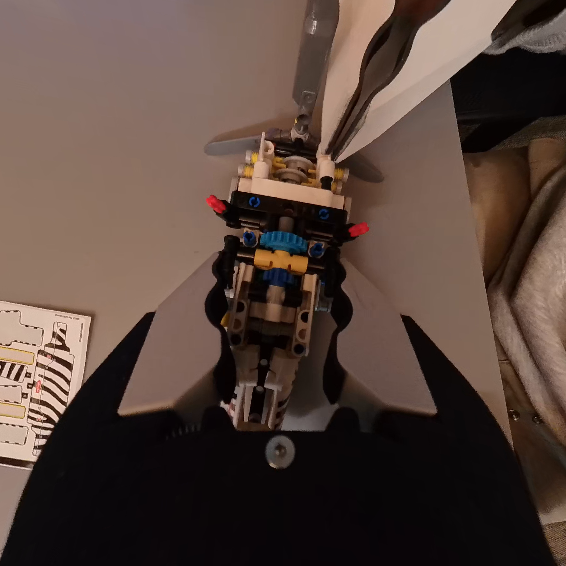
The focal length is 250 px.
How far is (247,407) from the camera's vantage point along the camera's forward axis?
0.391 ft

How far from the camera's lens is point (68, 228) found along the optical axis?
0.543 ft

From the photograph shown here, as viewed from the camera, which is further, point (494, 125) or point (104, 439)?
point (494, 125)

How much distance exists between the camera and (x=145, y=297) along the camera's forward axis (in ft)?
0.551

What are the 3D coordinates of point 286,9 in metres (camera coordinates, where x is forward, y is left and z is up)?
(0.170, -0.002, 0.188)

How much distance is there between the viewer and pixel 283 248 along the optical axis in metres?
0.111

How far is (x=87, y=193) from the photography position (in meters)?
0.166

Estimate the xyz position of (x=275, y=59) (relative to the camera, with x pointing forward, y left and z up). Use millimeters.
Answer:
(170, 6, 153)

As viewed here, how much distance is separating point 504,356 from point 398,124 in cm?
24.3

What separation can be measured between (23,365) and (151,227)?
0.122 m

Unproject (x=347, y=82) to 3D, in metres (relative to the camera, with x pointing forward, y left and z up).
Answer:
(0.101, -0.026, 0.082)

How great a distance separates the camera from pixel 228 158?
16.9 centimetres

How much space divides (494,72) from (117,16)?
31.0 cm

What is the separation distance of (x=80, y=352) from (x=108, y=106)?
0.163m

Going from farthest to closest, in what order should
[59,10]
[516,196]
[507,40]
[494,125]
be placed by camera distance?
[494,125]
[516,196]
[59,10]
[507,40]

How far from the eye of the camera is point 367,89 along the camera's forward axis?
0.166m

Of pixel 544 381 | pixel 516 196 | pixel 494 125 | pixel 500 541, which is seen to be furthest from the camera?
pixel 494 125

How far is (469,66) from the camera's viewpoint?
22.7 centimetres

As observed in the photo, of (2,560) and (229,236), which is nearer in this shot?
(2,560)

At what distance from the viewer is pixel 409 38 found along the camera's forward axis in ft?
0.299

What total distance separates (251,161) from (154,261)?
0.092m

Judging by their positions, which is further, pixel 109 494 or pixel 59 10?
pixel 59 10

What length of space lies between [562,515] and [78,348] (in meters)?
0.481
